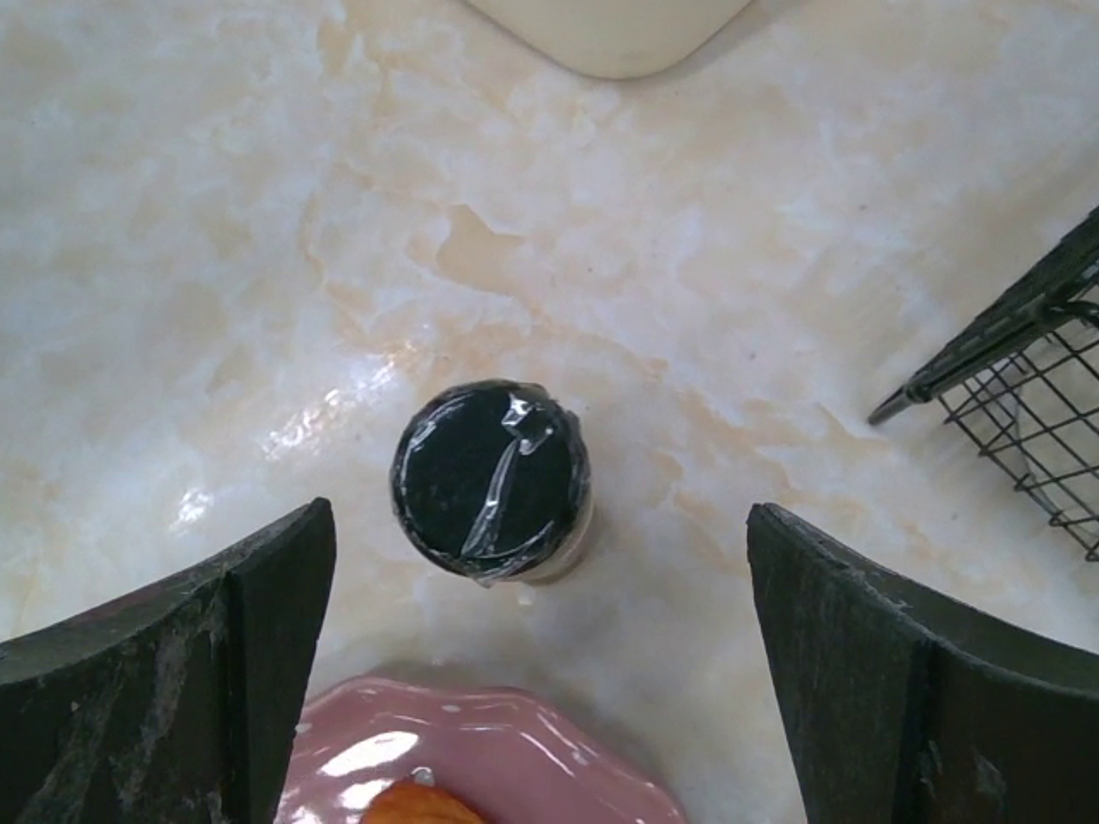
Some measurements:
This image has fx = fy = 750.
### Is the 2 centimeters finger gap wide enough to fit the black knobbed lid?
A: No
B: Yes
A

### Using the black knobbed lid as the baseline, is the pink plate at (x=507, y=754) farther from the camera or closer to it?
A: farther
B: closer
A

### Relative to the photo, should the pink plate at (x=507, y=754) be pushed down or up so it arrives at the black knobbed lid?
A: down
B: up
B

